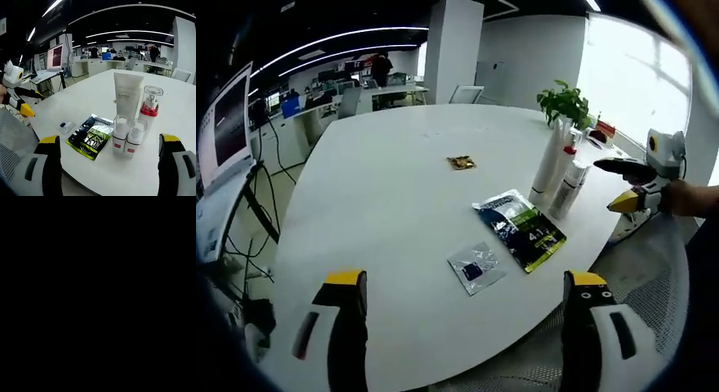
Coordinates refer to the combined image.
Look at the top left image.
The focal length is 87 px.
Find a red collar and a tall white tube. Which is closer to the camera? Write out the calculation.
Red collar: at (149, 110), depth ≈ 15.5 cm
Tall white tube: at (127, 96), depth ≈ 17.5 cm
Compare the depths: 15.5 < 17.5
Closer to the camera: red collar
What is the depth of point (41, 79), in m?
0.482
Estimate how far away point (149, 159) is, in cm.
16.7
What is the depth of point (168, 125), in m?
0.263
